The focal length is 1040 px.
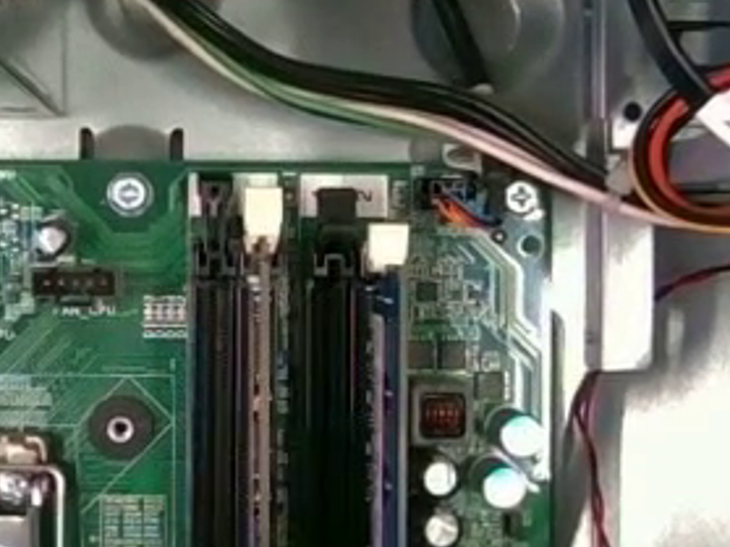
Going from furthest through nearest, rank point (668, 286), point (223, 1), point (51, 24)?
point (668, 286), point (223, 1), point (51, 24)

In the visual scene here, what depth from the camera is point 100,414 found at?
18.8cm

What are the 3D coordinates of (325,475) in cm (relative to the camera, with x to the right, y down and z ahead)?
(-0.7, 3.5, 18.4)

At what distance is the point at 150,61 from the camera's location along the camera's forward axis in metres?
0.196

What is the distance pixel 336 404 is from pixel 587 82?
0.082m

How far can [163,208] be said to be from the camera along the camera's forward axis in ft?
0.618

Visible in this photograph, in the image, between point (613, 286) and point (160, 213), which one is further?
point (613, 286)

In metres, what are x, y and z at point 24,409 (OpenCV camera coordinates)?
(-0.063, 0.025, 0.185)

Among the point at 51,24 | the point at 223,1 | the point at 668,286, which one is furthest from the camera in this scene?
the point at 668,286

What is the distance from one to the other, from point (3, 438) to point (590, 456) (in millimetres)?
112

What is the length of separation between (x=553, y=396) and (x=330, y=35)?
0.270 feet

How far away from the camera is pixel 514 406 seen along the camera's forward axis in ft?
0.650

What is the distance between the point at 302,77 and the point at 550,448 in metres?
0.087

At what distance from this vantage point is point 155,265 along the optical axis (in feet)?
0.618

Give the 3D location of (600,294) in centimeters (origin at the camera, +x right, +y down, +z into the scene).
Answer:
(4.4, 0.4, 20.9)

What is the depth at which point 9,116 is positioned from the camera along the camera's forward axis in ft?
0.612

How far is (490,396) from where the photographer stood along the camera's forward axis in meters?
0.198

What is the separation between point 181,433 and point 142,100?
64mm

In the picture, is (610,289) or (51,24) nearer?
(51,24)

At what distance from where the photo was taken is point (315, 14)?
0.201 metres

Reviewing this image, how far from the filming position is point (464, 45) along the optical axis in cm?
20.5

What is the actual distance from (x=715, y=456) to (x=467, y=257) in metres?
0.070
